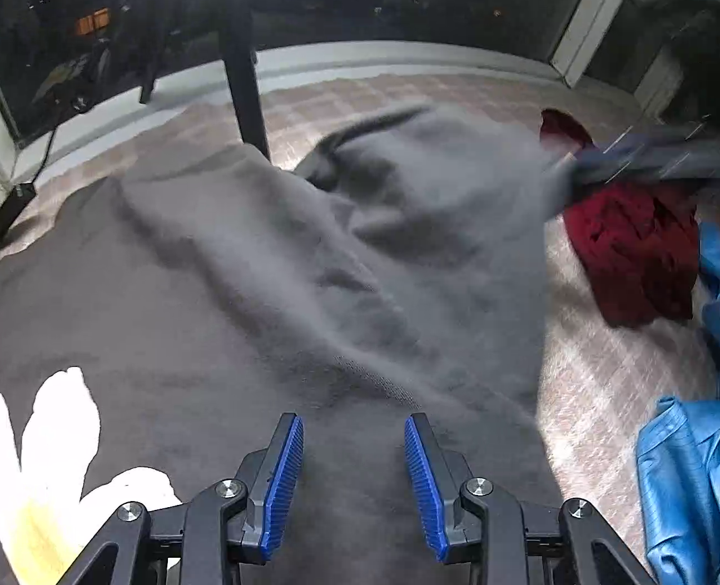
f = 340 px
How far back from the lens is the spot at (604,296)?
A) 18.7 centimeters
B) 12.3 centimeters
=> A
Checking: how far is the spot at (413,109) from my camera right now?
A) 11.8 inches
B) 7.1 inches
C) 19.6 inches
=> B
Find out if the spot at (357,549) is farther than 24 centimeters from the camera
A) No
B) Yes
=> A
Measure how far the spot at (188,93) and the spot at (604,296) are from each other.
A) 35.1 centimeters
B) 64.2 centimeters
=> A
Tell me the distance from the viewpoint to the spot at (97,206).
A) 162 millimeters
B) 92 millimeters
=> A
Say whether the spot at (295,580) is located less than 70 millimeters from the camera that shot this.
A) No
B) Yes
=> A
